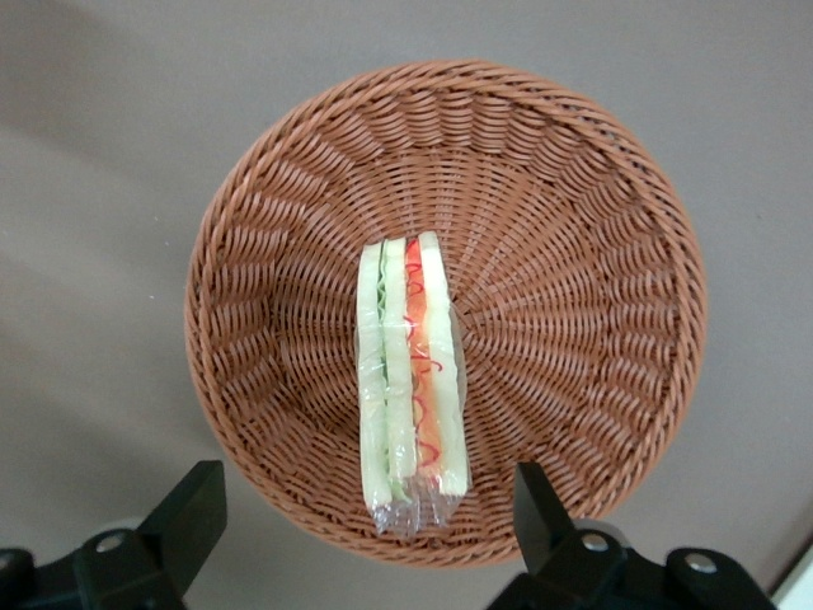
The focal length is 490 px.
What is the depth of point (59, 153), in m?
0.318
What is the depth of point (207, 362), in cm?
28.3
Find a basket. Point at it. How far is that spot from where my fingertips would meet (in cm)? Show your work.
Where the fingertips would meet: pixel (373, 469), depth ≈ 16.3 cm
Basket: pixel (572, 254), depth ≈ 30.3 cm
Ahead = object depth − fingertip depth = 30.3 − 16.3 = 14.0 cm
Right of the fingertips ≈ 11.2 cm
Down from the fingertips ≈ -8.7 cm
Distance = √(ahead² + right² + down²) = √(14.0² + 11.2² + (-8.7)²) = 19.9 cm
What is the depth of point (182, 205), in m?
0.322
